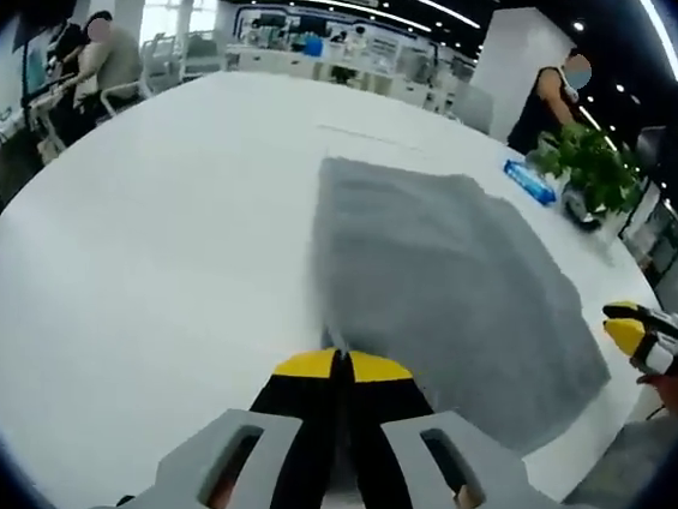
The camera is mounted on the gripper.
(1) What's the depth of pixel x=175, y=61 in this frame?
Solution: Maybe 57.7 inches.
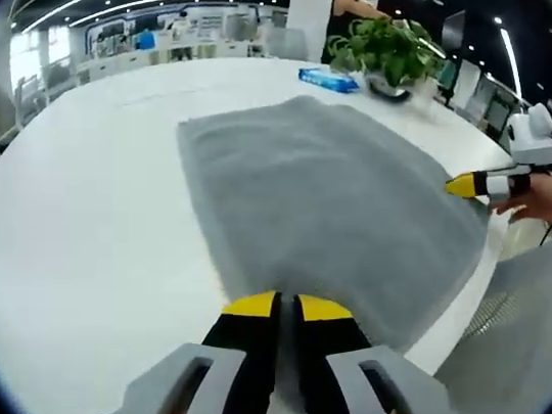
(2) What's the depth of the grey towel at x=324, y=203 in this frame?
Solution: Maybe 7.0 inches.
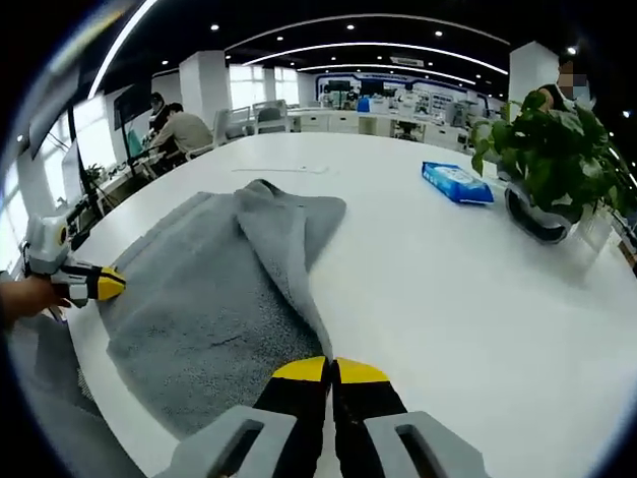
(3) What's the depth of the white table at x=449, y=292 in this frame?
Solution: Maybe 7.4 inches.
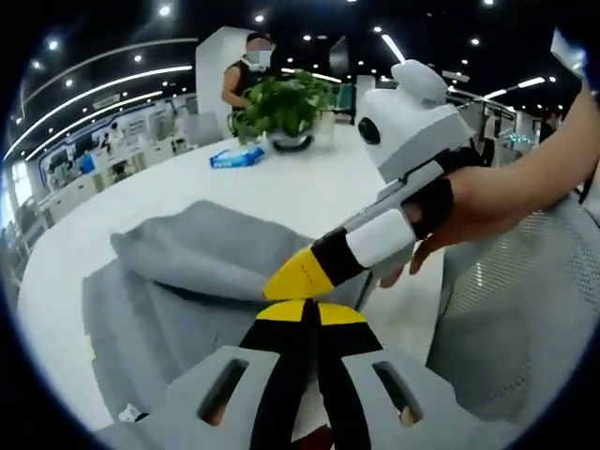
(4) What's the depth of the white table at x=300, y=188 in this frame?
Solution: Maybe 16.4 inches.
